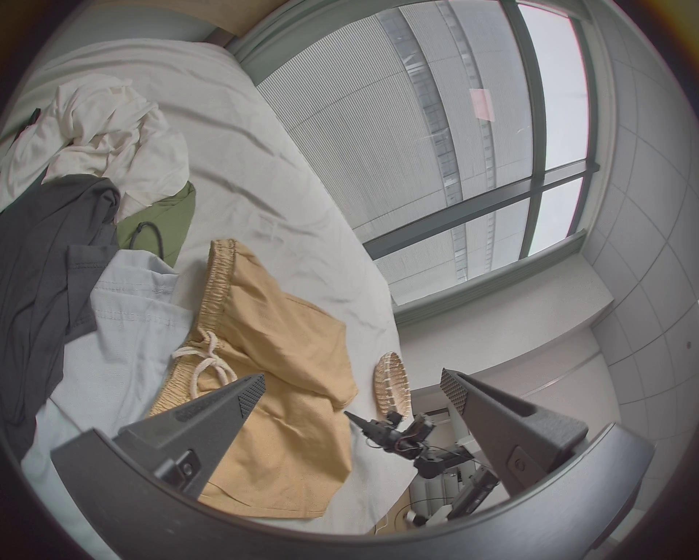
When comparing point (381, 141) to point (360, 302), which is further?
point (381, 141)

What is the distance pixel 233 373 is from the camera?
0.204 metres

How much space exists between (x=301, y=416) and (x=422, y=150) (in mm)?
1417

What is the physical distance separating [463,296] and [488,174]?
1268 mm

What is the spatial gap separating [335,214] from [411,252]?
0.825 m

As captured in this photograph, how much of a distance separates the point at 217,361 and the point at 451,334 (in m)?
2.240

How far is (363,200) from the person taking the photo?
1.272 metres

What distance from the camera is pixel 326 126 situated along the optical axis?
88.8cm

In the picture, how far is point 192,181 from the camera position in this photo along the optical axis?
248 millimetres

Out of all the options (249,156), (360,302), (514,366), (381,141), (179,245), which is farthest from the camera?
(514,366)

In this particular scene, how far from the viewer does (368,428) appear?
0.368 meters

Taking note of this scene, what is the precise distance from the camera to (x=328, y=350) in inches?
18.59

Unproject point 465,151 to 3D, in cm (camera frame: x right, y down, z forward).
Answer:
(79.5, -88.1, 100.2)

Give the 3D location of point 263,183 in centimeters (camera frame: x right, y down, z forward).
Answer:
(-23.3, -26.1, 45.2)

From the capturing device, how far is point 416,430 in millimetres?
347

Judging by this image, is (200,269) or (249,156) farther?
(249,156)

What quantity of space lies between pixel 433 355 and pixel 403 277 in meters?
0.966

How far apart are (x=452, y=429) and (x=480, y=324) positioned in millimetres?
1391

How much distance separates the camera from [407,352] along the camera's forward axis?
207.0 centimetres

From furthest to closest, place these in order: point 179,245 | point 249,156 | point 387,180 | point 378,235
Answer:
point 378,235 → point 387,180 → point 249,156 → point 179,245

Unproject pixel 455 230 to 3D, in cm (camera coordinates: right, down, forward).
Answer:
(89.4, -41.4, 142.0)

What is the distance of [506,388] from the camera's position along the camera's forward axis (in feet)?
5.756

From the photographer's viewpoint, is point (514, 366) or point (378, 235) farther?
point (514, 366)
